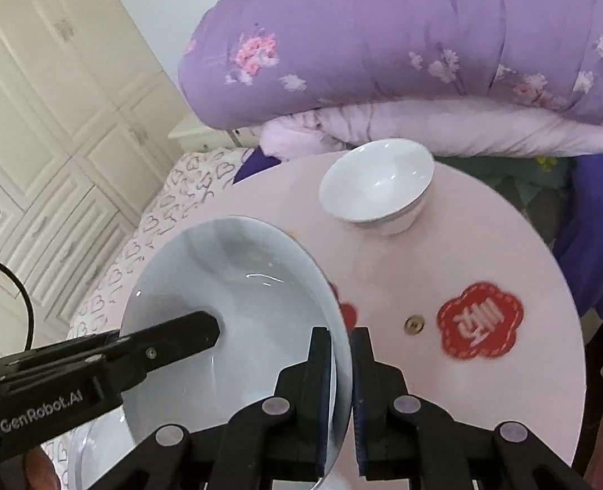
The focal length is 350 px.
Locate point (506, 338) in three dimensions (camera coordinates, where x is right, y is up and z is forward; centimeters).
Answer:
(15.9, -7.4, 22.8)

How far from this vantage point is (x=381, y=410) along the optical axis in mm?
78

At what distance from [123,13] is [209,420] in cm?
218.0

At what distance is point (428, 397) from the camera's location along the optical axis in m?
0.230

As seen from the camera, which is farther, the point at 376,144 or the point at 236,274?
the point at 376,144

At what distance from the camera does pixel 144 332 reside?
14.4 centimetres

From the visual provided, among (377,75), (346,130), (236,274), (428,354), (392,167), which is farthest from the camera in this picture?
(346,130)

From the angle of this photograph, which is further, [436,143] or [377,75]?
[436,143]

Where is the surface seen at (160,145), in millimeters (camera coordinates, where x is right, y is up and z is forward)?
(-860, 596, 1902)

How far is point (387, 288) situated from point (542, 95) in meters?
0.387

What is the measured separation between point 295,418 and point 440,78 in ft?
1.748

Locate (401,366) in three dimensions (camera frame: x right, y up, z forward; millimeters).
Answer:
(79, -98, 257)

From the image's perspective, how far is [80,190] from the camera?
62.71 inches

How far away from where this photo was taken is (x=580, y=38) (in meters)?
0.277

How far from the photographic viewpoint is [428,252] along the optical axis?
312 millimetres

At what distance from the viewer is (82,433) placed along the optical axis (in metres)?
0.341

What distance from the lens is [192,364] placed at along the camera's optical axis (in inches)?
6.67

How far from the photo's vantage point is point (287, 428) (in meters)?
0.075

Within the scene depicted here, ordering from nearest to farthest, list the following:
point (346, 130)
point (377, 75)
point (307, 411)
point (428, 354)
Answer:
point (307, 411)
point (428, 354)
point (377, 75)
point (346, 130)

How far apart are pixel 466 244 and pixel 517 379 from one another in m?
0.138

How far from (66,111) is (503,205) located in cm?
196.7

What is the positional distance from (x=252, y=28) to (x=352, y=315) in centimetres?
59.0

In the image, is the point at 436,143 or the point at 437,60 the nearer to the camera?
the point at 437,60
